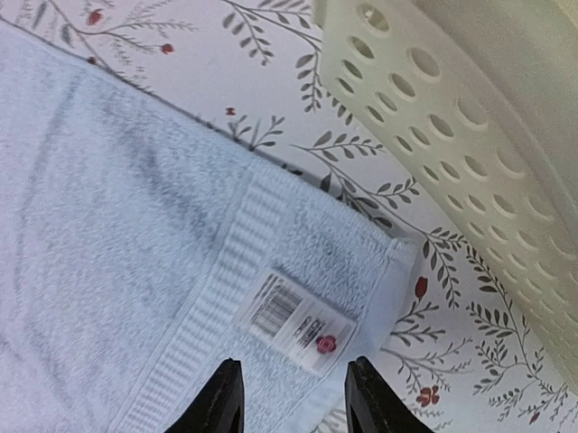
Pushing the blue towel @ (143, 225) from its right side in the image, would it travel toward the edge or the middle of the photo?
The edge

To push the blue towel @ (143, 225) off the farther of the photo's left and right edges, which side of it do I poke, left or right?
Left

